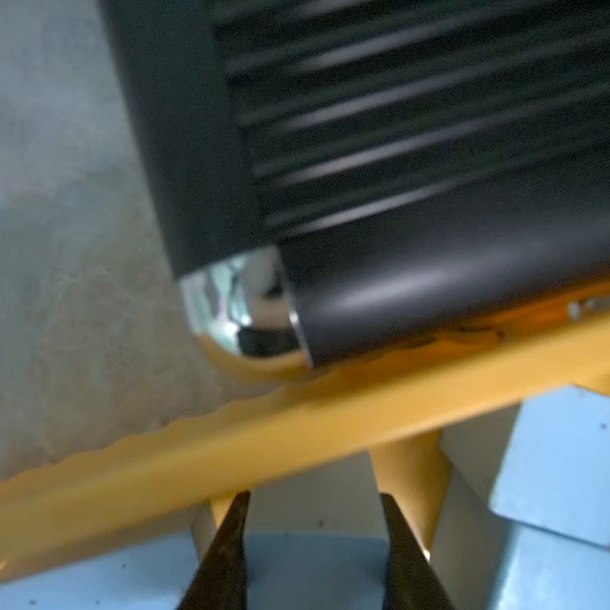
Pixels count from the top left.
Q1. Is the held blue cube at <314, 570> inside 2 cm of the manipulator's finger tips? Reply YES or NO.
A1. NO

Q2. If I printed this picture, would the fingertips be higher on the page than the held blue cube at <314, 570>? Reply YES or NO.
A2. YES

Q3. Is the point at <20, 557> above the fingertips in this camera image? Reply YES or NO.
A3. NO

